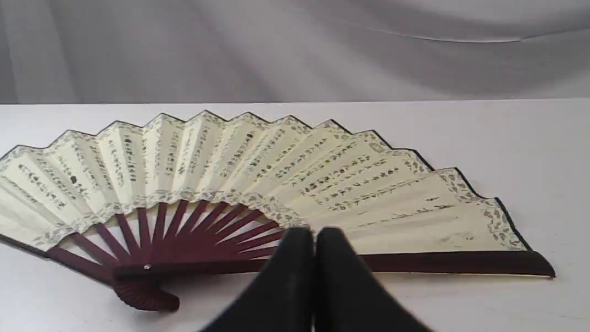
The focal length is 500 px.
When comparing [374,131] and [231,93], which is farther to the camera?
[231,93]

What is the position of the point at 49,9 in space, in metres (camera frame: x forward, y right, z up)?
(1.326, -0.645, 0.412)

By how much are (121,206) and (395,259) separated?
26.0 cm

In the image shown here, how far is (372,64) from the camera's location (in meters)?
1.337

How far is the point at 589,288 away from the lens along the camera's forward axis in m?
0.371

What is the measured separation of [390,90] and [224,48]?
18.58 inches

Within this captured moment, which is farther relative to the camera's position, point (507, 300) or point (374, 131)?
point (374, 131)

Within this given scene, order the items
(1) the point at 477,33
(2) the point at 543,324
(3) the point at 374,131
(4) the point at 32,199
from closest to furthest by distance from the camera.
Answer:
(2) the point at 543,324
(4) the point at 32,199
(3) the point at 374,131
(1) the point at 477,33

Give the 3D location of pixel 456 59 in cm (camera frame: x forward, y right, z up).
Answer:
(130.8, 43.2, 28.6)

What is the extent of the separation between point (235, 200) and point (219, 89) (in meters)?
0.980

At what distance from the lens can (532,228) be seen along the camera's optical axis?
43.2 centimetres

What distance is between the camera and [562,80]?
1308 mm

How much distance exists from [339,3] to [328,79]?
8.25 inches

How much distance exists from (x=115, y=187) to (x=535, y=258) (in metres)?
0.394

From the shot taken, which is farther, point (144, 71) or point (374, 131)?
point (144, 71)

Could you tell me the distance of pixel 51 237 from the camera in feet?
1.466

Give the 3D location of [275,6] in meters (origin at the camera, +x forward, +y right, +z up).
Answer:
(1.277, -0.051, 0.413)

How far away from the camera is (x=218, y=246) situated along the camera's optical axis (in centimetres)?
41.4

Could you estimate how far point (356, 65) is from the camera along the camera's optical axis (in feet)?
4.400

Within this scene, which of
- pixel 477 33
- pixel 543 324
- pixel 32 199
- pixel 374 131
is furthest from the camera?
pixel 477 33

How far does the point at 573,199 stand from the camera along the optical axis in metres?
0.465

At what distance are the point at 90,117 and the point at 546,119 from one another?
582 millimetres

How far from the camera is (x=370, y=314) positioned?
77mm
